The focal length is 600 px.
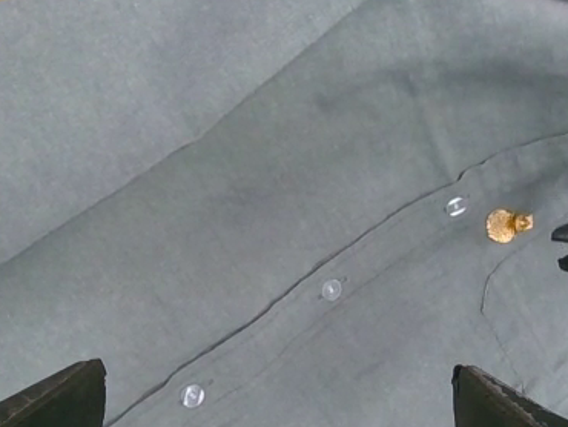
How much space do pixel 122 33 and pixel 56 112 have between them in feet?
0.149

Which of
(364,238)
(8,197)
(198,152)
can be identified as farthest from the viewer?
(364,238)

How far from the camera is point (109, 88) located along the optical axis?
0.272 m

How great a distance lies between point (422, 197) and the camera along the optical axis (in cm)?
33.6

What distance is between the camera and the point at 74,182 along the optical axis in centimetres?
26.7

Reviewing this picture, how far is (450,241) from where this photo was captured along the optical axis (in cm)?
34.6

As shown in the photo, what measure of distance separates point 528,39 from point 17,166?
23.7 centimetres

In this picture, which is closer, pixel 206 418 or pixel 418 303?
pixel 206 418

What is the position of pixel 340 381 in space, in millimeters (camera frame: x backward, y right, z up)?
(-323, 31, -93)

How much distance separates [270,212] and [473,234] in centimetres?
12.7

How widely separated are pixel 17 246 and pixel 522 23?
0.247m

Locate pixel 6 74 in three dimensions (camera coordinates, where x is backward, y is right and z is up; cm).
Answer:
(-25.9, -11.5, 5.7)

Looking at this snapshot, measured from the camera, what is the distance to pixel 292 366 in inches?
12.25

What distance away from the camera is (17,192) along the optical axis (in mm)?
260

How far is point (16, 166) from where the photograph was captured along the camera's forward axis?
0.853ft

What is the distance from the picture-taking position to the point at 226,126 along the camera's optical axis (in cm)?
29.3

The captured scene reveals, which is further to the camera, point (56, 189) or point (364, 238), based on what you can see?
point (364, 238)

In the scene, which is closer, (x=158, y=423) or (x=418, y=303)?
(x=158, y=423)

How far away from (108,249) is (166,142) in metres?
0.056

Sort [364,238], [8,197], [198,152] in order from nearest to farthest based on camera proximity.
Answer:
[8,197]
[198,152]
[364,238]

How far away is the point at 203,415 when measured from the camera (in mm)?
294

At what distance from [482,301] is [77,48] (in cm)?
25.8

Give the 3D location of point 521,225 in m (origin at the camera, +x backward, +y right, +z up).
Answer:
(-0.363, 0.146, -0.007)
